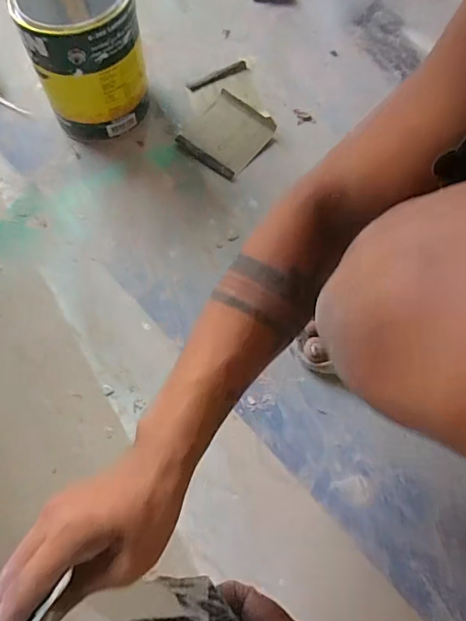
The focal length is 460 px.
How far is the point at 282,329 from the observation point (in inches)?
15.84

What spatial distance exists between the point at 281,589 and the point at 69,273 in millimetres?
451

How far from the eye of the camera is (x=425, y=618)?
0.538 metres

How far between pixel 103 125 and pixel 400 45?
533 millimetres

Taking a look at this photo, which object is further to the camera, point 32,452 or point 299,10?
point 299,10

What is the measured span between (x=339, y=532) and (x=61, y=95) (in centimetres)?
65.4

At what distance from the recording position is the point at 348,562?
552mm

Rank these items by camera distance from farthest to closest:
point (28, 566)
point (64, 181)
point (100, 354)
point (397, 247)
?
point (64, 181) > point (100, 354) > point (28, 566) > point (397, 247)

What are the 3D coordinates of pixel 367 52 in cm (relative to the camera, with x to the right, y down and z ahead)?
(23.2, -45.2, 77.7)

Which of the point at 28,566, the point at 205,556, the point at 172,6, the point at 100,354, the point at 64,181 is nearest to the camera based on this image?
the point at 28,566

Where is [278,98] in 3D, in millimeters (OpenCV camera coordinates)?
(75, -356, 739)

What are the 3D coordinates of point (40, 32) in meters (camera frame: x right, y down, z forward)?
(-0.236, -0.341, 0.508)

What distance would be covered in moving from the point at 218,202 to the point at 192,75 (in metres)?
0.266

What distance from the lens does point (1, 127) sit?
69.0 cm

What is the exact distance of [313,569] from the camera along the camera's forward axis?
21.59 inches

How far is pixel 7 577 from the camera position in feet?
1.010

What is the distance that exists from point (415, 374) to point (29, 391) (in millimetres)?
512

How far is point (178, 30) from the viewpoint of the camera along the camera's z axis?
0.763 meters

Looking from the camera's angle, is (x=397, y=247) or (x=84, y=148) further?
(x=84, y=148)

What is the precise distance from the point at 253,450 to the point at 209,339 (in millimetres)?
237

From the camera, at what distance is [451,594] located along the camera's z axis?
1.767 feet

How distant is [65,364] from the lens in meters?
0.590

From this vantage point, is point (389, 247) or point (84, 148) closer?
point (389, 247)
